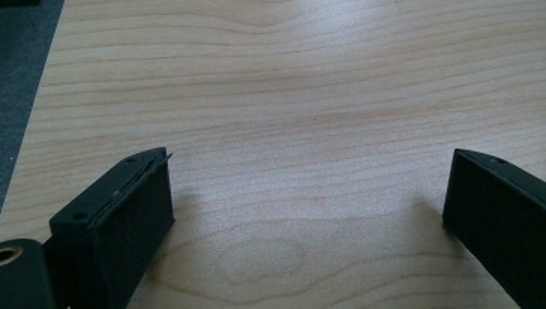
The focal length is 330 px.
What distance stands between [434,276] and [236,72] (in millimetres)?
95

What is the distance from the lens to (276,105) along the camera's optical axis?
11.8 centimetres

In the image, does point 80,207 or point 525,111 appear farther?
point 525,111

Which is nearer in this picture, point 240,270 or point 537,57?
point 240,270

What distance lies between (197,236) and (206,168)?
0.072ft

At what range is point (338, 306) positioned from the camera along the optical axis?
89 millimetres

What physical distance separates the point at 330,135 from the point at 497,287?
6.5 centimetres

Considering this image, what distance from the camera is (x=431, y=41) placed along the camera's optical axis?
13.1cm

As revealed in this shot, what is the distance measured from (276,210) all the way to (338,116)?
0.134 feet

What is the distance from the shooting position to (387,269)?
0.093 m

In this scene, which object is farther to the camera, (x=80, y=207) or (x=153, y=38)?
(x=153, y=38)

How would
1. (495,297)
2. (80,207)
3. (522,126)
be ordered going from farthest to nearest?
(522,126) → (495,297) → (80,207)

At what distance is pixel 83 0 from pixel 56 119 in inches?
2.46

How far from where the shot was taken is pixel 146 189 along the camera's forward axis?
0.249 feet

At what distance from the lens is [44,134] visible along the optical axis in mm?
115

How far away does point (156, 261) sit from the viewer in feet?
0.314

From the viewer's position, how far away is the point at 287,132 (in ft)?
0.372

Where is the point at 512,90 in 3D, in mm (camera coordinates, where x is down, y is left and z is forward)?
(-24, -90, 119)

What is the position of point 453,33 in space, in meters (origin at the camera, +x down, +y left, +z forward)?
(-0.050, -0.075, 0.133)

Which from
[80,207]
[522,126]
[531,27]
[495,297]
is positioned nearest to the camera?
[80,207]

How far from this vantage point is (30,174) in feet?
0.356

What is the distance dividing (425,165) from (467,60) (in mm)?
52

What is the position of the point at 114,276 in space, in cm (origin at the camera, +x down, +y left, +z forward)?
(2.4, 3.1, 6.5)
